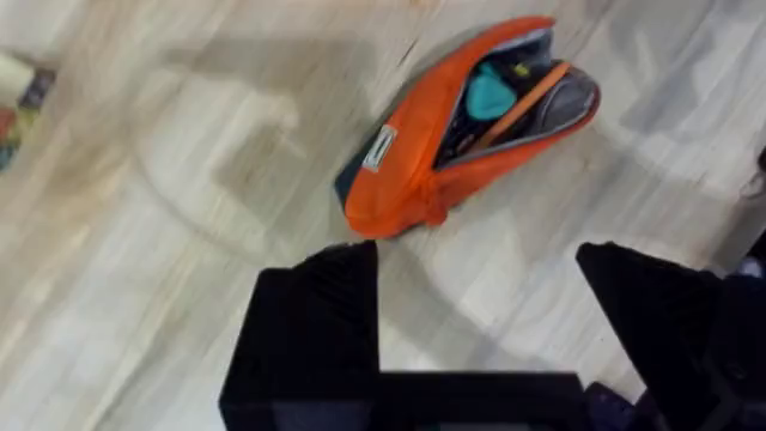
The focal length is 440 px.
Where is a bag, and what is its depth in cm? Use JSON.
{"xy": [439, 150], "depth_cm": 31.6}
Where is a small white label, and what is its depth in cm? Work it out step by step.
Position in the image: (387, 135)
Opposite edges: (368, 168), (391, 127)
Apparent size = √((391 − 368)² + (168 − 127)²) = 47 px
Physical size ≈ 3.8 cm
Depth = focal length × physical size / apparent size = 440 × 3.8 / 47 = 35.6 cm
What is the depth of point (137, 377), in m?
0.394
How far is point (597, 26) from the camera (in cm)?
41.1
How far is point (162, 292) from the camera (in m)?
0.384
